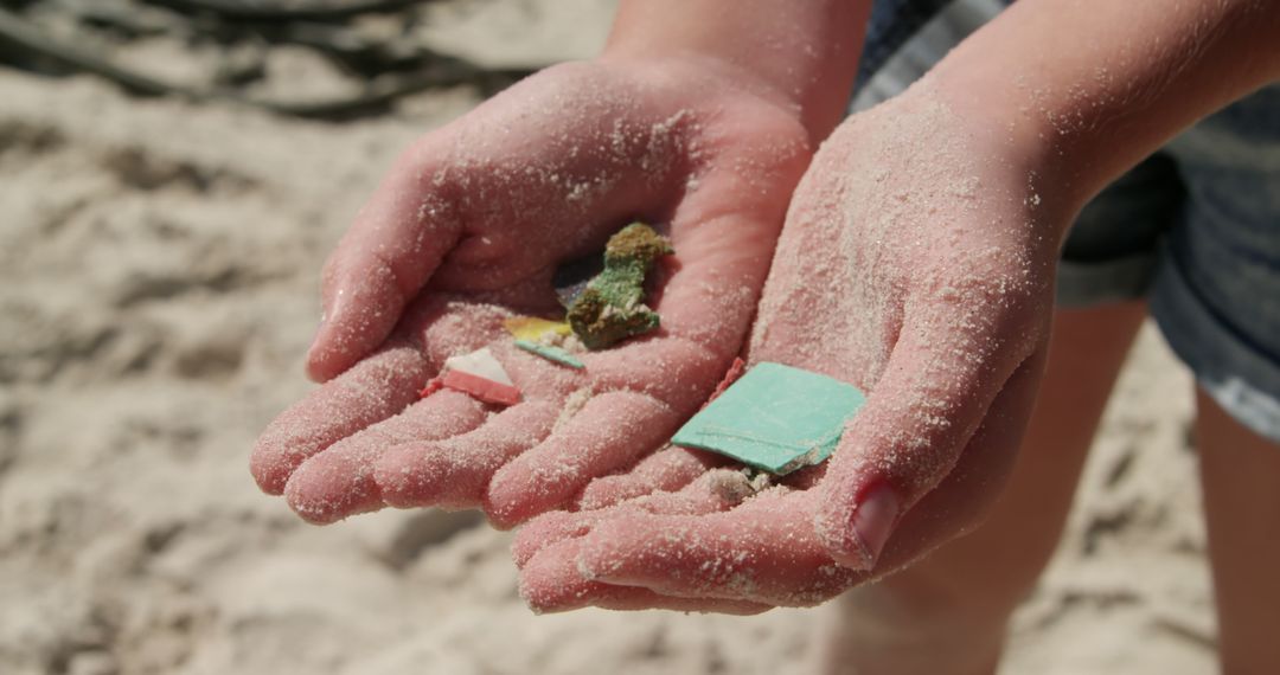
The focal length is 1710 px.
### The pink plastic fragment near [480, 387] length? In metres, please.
0.017

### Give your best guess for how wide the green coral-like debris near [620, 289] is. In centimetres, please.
1.4

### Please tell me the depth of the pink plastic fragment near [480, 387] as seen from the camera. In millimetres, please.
323

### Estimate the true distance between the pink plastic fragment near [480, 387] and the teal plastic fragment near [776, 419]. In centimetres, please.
5.6

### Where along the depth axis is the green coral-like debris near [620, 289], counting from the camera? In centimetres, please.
33.5

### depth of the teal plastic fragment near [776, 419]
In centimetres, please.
31.1

